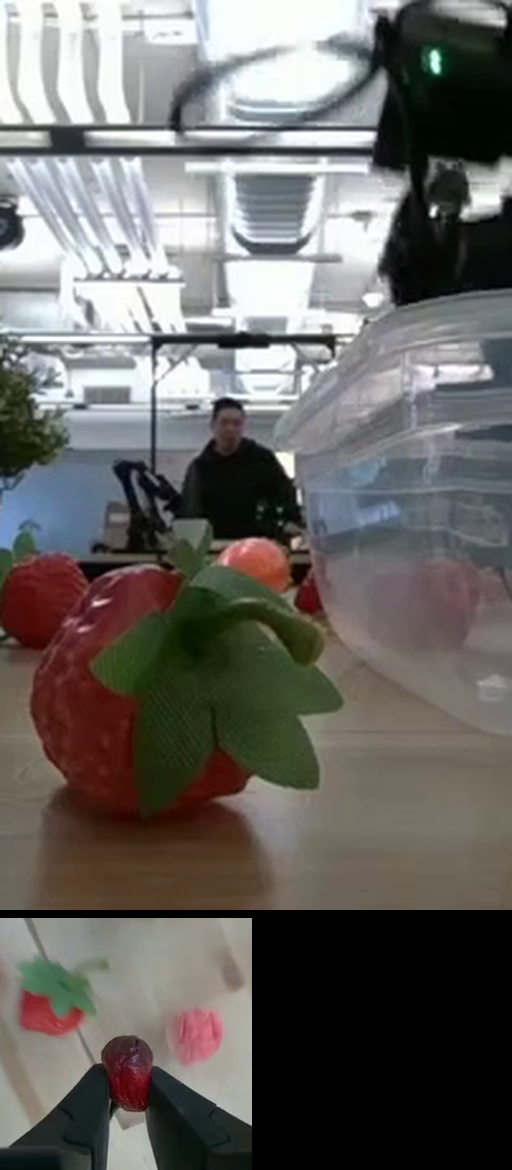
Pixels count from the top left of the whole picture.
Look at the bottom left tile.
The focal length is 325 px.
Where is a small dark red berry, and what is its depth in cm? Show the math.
Pixel: (127, 1069)
Endpoints: (127, 1036), (127, 1110)
Size in pixels = 1110 - 1036 = 74 px
Actual size ~ 2.6 cm
Depth = focal length * actual size / size in pixels = 325 * 2.6 / 74 = 11.4 cm
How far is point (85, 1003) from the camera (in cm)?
14.5
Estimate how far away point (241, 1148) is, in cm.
5.7
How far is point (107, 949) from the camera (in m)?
0.163
